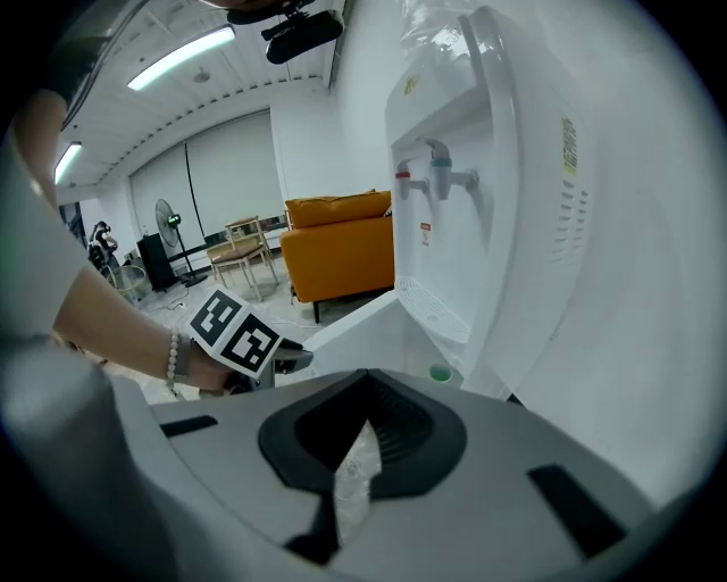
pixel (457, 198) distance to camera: 20.9 cm
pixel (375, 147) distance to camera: 104.6 cm
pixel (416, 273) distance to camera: 38.1 cm
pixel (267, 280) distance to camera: 169.1 cm
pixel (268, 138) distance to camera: 206.3 cm
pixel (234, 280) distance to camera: 182.9 cm
